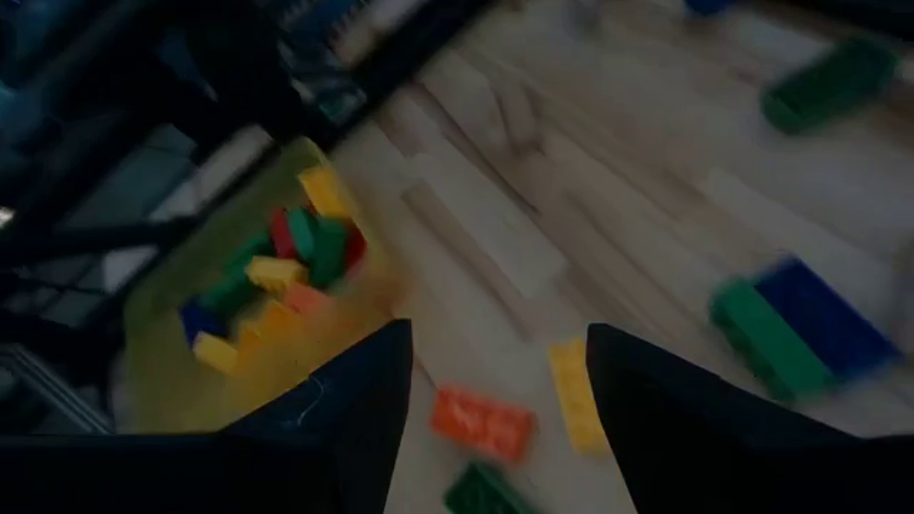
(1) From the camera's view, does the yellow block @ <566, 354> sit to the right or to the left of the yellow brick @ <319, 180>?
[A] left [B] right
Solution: B
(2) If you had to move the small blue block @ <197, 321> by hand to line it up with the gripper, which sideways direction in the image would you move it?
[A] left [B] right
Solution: B
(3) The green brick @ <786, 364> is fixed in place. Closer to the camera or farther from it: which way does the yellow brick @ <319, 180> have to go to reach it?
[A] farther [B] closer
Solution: B
